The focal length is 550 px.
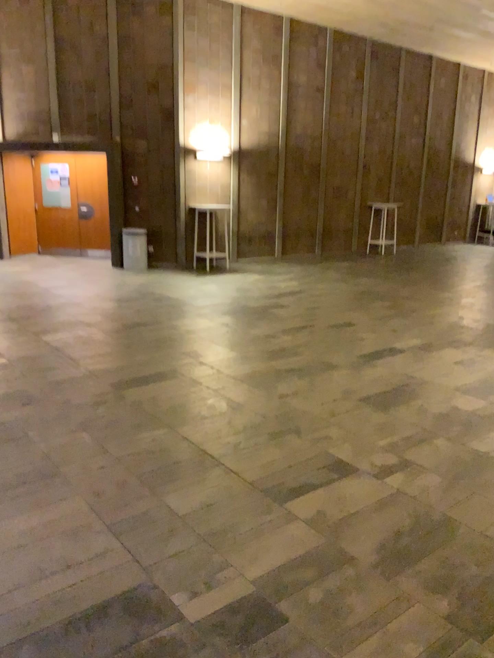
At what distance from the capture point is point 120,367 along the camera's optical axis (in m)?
4.72

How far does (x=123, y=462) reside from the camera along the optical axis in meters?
3.12

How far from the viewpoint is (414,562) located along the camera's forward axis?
232cm

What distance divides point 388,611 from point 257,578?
1.69 feet

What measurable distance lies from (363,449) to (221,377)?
60.2 inches

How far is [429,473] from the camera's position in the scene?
3066 mm

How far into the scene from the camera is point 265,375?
4590mm

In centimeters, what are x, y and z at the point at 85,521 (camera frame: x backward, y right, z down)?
(-256, -76, 94)

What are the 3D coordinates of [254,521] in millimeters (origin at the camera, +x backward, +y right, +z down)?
(-2594, 42, 950)

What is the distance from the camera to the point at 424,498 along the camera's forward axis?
2.81 meters

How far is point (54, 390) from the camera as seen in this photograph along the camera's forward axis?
418 cm

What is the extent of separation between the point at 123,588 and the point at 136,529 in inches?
15.0

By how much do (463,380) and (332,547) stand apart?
8.57ft

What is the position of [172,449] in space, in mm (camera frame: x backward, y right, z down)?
(-3293, -443, 772)

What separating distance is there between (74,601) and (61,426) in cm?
165

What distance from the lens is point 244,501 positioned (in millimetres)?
2770

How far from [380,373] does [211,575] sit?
2.85m

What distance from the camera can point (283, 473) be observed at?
10.0ft
